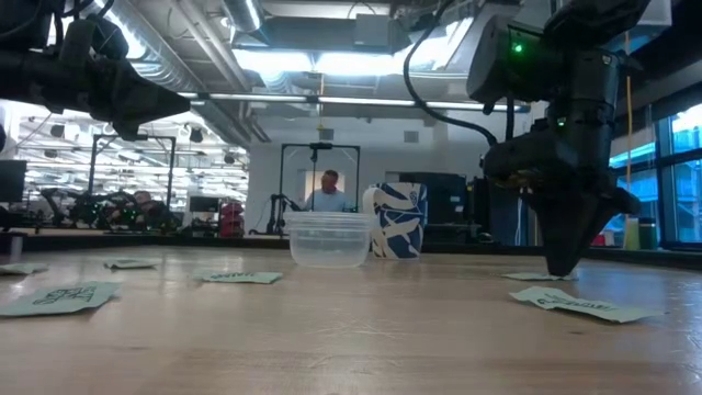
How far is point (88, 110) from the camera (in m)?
0.403
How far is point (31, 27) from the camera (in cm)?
38.3
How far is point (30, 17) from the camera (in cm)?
38.2
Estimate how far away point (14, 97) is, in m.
0.382
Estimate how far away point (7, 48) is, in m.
0.371
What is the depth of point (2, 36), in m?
0.382
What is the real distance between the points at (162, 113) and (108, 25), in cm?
10.9
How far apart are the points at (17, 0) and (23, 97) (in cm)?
9.9
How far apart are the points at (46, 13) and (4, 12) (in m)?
0.038
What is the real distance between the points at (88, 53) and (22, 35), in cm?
13.2
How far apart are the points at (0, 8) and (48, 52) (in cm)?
5.5
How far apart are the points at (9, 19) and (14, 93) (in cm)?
7.5
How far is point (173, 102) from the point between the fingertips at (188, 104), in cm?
1.8
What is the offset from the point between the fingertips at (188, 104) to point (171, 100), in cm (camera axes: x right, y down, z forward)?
-1.2, -0.1, -1.6
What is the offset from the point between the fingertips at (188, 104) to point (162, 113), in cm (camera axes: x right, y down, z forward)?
-2.7, 1.2, -0.7
